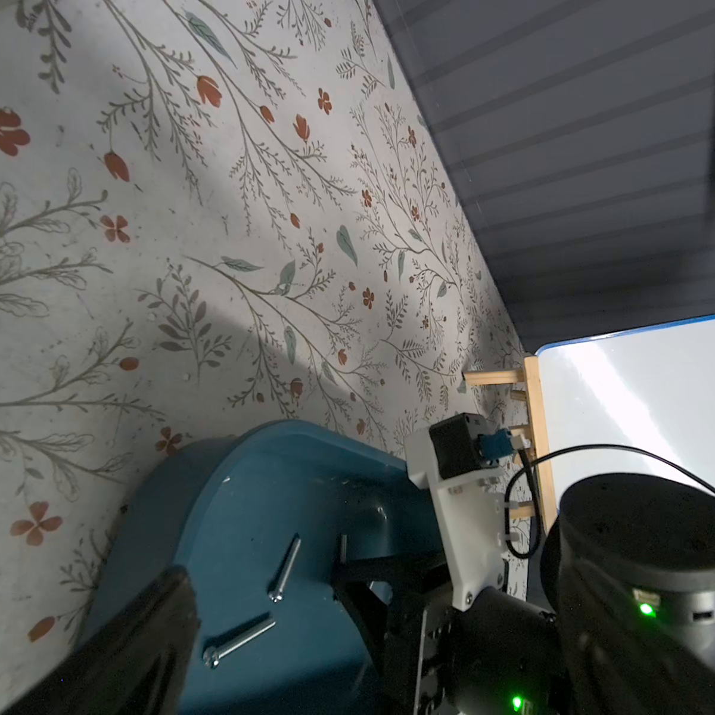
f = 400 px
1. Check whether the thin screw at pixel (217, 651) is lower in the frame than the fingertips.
yes
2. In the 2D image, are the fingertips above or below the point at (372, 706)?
above
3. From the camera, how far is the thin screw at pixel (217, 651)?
194 mm
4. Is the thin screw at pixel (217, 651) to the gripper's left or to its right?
left
